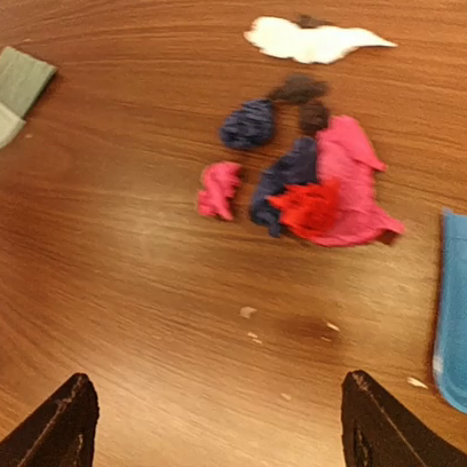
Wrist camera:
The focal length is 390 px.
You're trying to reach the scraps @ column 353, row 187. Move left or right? Right.
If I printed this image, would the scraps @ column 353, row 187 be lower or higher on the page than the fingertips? Higher.
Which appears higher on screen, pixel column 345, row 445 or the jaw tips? The jaw tips.
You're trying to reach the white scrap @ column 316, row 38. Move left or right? Right.
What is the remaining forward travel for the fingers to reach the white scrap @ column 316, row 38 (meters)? 0.225 m.
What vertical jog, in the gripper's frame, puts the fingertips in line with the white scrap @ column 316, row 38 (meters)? Up 0.083 m.
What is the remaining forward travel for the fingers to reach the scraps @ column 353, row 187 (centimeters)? 13.5 cm.
